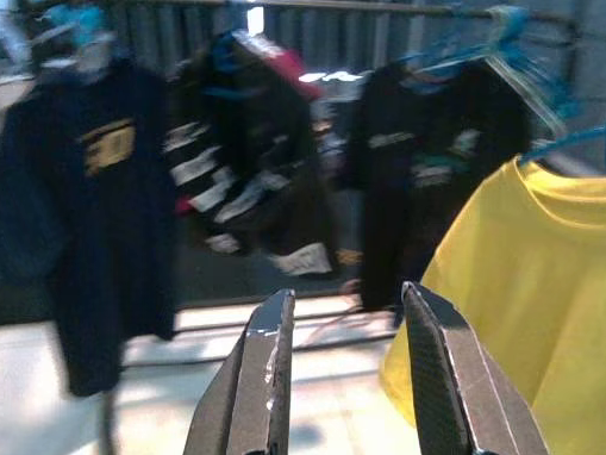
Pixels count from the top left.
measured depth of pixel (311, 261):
98.6 centimetres.
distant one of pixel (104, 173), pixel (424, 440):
Pixel (104, 173).
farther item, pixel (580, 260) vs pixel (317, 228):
Pixel (317, 228).
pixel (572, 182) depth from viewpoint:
41.3 centimetres.
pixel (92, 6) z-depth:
83.0 centimetres.
